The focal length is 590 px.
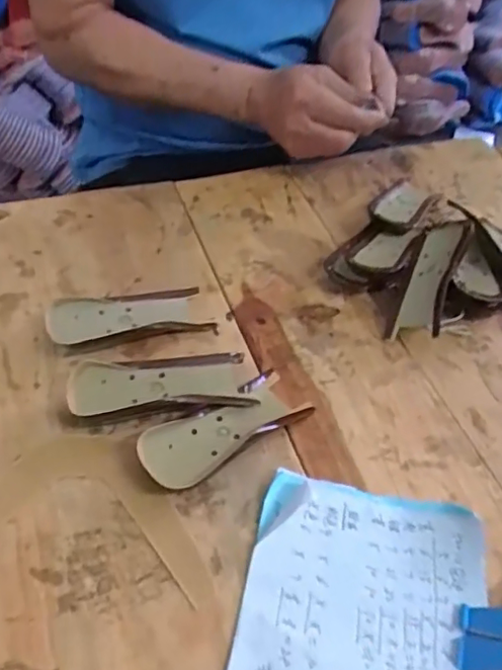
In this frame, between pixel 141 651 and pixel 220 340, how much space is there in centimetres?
22.7

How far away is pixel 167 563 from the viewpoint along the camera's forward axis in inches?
13.40

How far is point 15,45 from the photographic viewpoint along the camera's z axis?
2282 millimetres

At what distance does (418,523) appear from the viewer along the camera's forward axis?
0.368 metres

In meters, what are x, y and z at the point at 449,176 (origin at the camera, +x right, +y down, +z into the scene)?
(0.214, -0.171, 0.639)

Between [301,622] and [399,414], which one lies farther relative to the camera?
[399,414]

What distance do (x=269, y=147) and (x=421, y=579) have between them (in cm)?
61.1

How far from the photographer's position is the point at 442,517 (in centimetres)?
36.8

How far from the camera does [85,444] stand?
0.386 meters

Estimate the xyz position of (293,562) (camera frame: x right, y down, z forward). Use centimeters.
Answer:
(2.4, 13.3, 34.3)

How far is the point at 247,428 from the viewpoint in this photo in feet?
1.297

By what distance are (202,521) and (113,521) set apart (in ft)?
0.177

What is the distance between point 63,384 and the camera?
41.3cm

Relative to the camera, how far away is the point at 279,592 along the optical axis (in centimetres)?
33.1

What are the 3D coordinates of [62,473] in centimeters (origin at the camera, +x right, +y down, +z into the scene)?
(-12.0, 8.8, 37.0)

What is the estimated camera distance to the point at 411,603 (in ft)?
1.105

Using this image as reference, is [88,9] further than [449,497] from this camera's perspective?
Yes

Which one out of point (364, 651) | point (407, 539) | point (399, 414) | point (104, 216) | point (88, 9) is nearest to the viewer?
point (364, 651)

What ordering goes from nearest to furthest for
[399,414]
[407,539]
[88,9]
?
[407,539], [399,414], [88,9]

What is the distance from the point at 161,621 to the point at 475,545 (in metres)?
0.189

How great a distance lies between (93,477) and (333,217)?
0.349 m

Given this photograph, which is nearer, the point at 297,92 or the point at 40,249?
the point at 40,249

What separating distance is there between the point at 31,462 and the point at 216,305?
190mm
